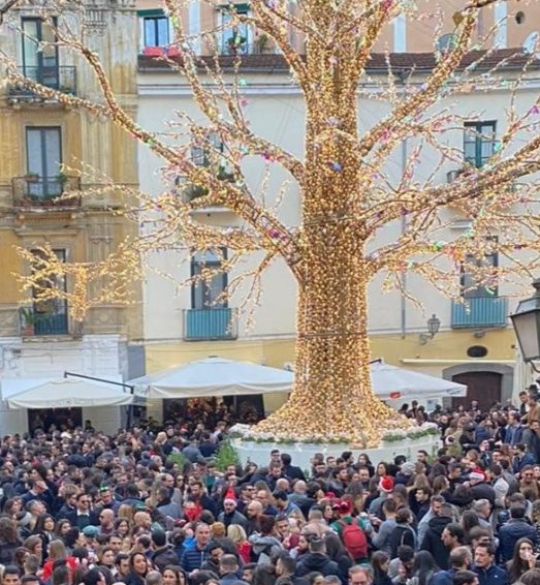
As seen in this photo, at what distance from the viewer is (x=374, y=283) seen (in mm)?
27762

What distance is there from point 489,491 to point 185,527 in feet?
10.7

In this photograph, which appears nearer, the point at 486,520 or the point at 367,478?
the point at 486,520

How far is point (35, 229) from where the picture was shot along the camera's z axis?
25942 mm

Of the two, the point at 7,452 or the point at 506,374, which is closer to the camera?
the point at 7,452

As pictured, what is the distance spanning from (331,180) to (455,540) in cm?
841

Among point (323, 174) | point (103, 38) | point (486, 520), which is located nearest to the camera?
point (486, 520)

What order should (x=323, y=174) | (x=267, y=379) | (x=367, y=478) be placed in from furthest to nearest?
(x=267, y=379)
(x=323, y=174)
(x=367, y=478)

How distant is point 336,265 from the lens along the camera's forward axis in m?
16.8

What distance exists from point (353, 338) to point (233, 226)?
9.82m

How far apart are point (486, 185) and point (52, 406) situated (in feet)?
33.9

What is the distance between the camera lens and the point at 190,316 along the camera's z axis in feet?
87.3

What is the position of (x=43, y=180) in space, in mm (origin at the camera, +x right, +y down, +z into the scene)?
(-5390, -2668, 25866)

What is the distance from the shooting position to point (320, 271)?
16749 millimetres

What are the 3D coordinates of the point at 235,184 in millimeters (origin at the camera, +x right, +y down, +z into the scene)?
(-591, -1870, 18813)

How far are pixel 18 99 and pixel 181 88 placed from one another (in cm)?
388

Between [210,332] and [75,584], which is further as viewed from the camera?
[210,332]

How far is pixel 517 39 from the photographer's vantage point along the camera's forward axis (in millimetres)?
31723

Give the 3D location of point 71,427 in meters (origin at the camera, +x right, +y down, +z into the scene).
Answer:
(-4.73, 3.22, 25.74)

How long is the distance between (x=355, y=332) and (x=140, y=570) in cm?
890

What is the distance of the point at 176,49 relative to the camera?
25869 millimetres

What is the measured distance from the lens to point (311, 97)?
16.6 metres

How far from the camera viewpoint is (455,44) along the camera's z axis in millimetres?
15429
